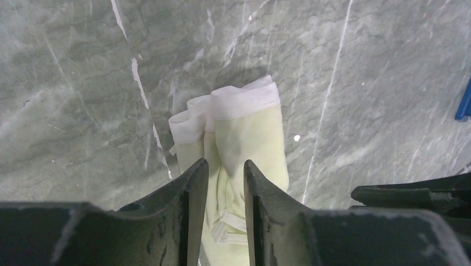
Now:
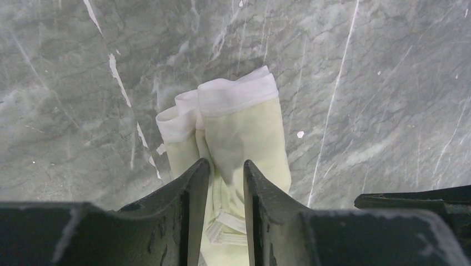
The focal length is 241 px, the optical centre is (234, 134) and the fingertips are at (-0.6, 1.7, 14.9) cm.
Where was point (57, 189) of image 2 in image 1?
[73, 188]
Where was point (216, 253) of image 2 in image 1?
[220, 253]
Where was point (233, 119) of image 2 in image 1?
[240, 123]
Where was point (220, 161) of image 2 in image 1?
[228, 163]
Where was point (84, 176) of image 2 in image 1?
[99, 175]
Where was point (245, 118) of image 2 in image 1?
[251, 122]
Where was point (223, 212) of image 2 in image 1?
[226, 212]
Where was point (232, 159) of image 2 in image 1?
[238, 161]
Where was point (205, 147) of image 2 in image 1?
[214, 148]
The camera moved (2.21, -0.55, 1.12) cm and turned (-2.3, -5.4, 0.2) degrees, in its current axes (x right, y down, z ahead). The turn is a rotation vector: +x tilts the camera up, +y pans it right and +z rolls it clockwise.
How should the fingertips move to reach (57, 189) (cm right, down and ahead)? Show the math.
In image 1: (73, 188)
Lens distortion: small
With the camera's turn undone = (73, 188) rotated by (2.3, 5.4, -0.2) degrees = (105, 176)
Parallax in x = 105 - 57 = 48 px
Pixels from centre = 105 - 234 = -129 px
Depth = (focal length * move right - pixels from centre * move ahead) / parallax = (241 * 2.21 - (-129) * 1.12) / 48 = (532.61 - (-144.48)) / 48 = 677.09 / 48 = 14.1 cm
Right of the camera: about -10.5 cm
Down from the camera: about 3.3 cm
From the fingertips = (right, down, depth) - fingertips = (-10.5, 3.3, 14.1) - (-0.6, 1.7, 14.9) = (-9.9, 1.6, -0.8) cm
Between the fingers? no
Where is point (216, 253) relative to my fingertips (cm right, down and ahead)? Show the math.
In image 1: (220, 253)
Lens distortion: small
With the camera's turn undone = (220, 253) rotated by (2.3, 5.4, -0.2) degrees = (243, 241)
Parallax in x = 243 - 216 = 27 px
Pixels from centre = 243 - 234 = 9 px
Depth = (focal length * move right - pixels from centre * move ahead) / parallax = (241 * 2.21 - 9 * 1.12) / 27 = (532.61 - 10.08) / 27 = 522.53 / 27 = 19.4 cm
Right of the camera = (x - centre x) * depth / focal length = (216 - 234) * 19.4 / 241 = -1.4 cm
Down from the camera = (y - centre y) * depth / focal length = (253 - 134) * 19.4 / 241 = 9.6 cm
From the fingertips = (right, down, depth) - fingertips = (-1.4, 9.6, 19.4) - (-0.6, 1.7, 14.9) = (-0.8, 7.9, 4.5) cm
Between the fingers? no
